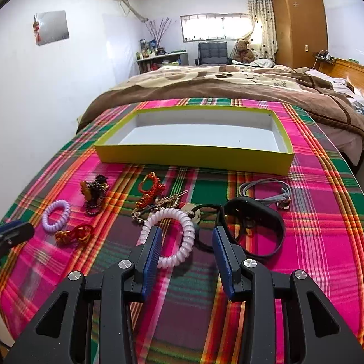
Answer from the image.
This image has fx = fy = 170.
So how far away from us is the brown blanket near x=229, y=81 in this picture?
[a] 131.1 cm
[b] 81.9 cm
[b]

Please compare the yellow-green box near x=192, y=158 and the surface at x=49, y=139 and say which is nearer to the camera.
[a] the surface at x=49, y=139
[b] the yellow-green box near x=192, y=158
[b]

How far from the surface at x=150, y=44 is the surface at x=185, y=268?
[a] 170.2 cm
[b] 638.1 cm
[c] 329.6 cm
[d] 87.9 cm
[c]

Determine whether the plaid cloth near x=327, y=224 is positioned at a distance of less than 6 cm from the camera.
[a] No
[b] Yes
[a]

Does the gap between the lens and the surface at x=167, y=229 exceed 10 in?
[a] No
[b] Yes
[a]

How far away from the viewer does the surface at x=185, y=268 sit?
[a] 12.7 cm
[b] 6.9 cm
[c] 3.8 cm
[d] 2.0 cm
[a]

